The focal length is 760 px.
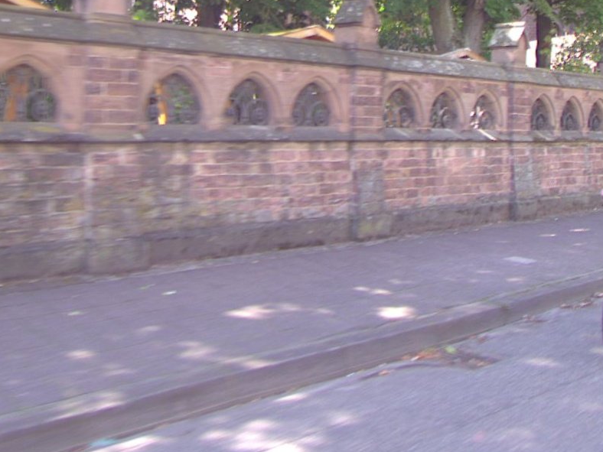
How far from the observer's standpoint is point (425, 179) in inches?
395

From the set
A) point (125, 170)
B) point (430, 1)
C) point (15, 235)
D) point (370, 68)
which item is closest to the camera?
point (15, 235)

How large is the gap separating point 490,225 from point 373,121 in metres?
2.59

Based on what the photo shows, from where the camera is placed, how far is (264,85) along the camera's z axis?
8.19 meters

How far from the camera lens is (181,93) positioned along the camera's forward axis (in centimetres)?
745

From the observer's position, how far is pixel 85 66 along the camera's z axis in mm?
6539

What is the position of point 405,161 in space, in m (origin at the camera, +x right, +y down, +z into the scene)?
(1.30, -0.80, 9.72)

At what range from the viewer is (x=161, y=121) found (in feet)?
23.9

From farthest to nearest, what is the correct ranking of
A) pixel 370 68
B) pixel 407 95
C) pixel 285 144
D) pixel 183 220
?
1. pixel 407 95
2. pixel 370 68
3. pixel 285 144
4. pixel 183 220

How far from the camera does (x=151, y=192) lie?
23.4 ft

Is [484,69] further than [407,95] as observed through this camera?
Yes

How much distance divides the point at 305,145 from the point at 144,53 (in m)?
2.28

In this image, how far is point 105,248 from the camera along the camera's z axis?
21.7 ft

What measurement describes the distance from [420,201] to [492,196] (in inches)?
66.4

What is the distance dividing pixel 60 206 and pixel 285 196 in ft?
8.79

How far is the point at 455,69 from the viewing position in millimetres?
10325

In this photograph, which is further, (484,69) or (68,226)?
(484,69)

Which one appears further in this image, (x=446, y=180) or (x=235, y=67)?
(x=446, y=180)

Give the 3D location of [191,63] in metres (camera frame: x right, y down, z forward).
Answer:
(-1.09, -1.55, 7.35)

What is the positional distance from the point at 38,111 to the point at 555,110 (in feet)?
28.9

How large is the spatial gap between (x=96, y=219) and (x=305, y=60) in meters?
3.11

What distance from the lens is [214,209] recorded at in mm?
7664

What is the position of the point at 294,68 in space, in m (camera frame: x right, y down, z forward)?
(-0.08, -1.68, 8.30)
